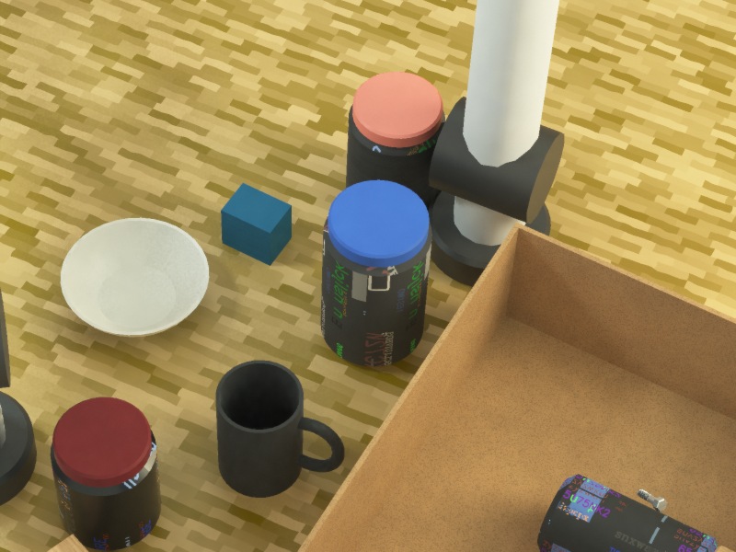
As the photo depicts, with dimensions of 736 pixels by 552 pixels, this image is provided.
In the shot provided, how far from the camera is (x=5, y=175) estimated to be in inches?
71.36

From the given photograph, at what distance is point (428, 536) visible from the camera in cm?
160.2

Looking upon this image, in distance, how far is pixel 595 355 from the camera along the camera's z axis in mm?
1711

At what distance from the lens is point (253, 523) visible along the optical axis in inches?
63.28

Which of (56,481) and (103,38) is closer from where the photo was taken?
(56,481)

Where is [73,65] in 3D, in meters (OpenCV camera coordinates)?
(-0.269, -0.192, 1.895)

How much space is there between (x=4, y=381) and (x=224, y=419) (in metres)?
0.17

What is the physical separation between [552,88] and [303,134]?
0.773 feet

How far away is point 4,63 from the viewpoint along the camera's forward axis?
6.211 ft

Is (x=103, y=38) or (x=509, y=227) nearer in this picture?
(x=509, y=227)

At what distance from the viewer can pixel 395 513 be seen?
161.3 centimetres

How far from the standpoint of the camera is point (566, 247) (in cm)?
163.1

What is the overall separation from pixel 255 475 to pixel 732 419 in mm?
393

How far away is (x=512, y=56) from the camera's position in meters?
1.56

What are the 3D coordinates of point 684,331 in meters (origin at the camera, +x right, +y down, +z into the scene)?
(0.248, 0.044, 1.630)

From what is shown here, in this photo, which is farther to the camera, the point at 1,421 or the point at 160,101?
the point at 160,101

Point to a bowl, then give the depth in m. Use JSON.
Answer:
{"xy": [134, 277], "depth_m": 1.744}

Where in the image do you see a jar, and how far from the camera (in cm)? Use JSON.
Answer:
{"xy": [374, 272], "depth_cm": 159.8}

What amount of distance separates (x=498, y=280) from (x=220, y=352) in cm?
23.9
